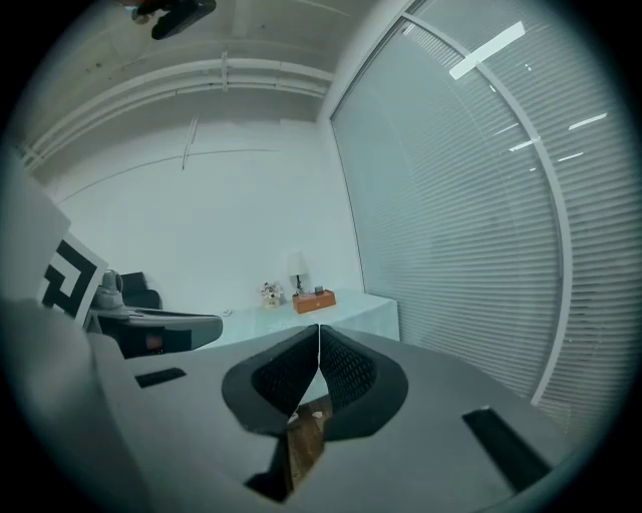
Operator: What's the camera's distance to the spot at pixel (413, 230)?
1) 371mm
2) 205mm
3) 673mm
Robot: 3)
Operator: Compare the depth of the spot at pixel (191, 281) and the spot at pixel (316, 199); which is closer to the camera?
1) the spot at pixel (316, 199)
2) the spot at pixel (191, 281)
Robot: 2)
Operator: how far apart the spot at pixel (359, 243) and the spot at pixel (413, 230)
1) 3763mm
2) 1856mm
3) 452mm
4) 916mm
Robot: 3)
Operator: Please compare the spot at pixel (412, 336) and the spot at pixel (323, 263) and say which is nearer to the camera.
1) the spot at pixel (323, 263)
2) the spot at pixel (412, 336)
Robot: 2)
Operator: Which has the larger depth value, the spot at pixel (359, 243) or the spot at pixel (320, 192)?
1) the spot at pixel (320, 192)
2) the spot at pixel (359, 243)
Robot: 1)
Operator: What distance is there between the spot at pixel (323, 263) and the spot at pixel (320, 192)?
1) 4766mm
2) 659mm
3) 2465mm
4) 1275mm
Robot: 2)
